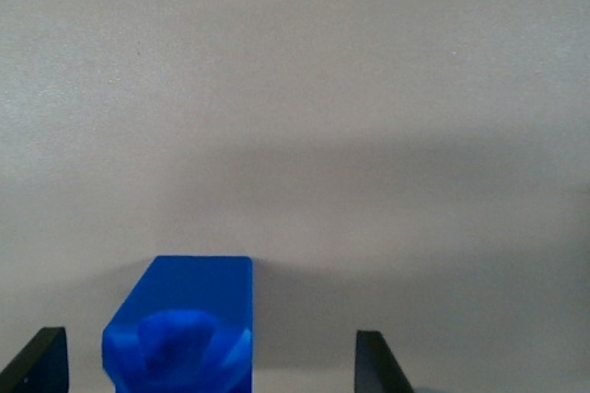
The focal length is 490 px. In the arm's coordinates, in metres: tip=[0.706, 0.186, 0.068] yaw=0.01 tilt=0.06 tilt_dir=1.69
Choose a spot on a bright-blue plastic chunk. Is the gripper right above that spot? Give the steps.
Bright-blue plastic chunk: pixel (178, 339)
Where the gripper would land: (219, 329)
Gap right in the picture ≈ -0.012 m
Gap up in the picture ≈ 0.000 m
Picture right, in the arm's axes = (cos(yaw), sin(yaw)) = (cos(0.01), sin(0.01)) = (1.000, 0.010)
Picture up, in the arm's axes = (-sin(yaw), cos(yaw)) = (-0.010, 1.000)
Move = gap right · picture right + gap up · picture up = -0.012 · (1.000, 0.010) + 0.000 · (-0.010, 1.000) = (-0.012, 0.000) m
Goal = tip + move = (0.706, 0.186) + (-0.012, 0.000) = (0.694, 0.186) m
Distance to move = √((-0.012)² + 0.000²) = 0.012 m
Lined up (within 0.02 m)? 0.012 < 0.02, so yes
